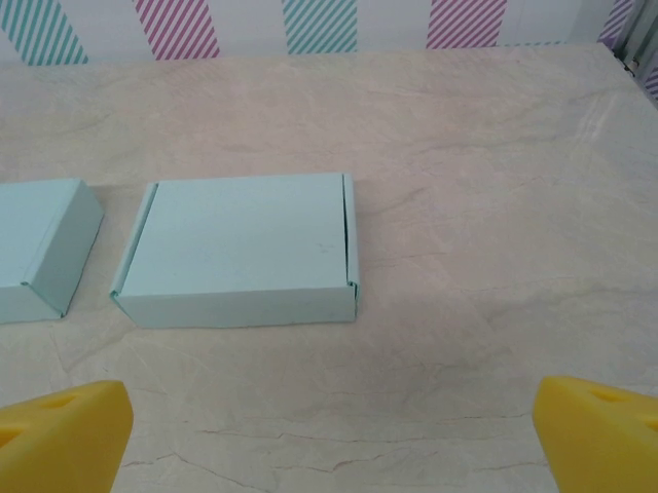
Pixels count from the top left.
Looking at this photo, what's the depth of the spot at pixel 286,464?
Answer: 22.1 centimetres
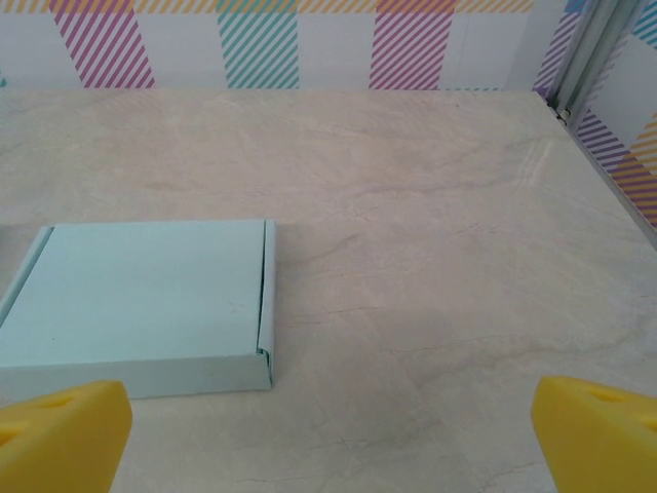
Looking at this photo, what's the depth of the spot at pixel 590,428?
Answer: 7.4 centimetres
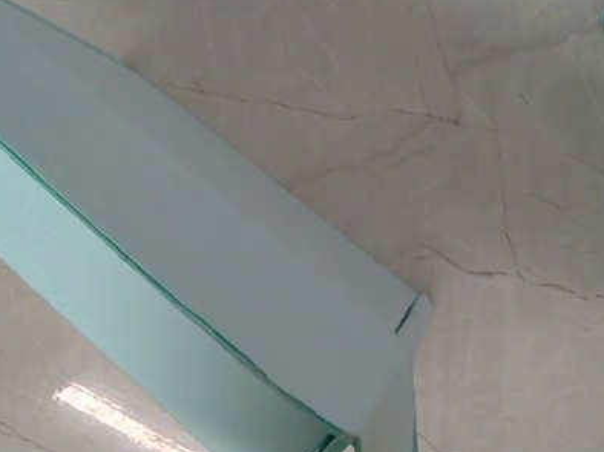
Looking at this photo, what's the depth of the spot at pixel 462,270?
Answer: 21.2 centimetres
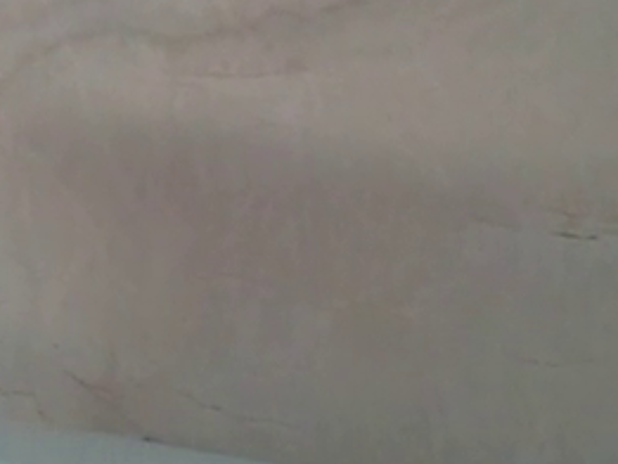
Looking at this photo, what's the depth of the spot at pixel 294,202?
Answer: 24.0 centimetres
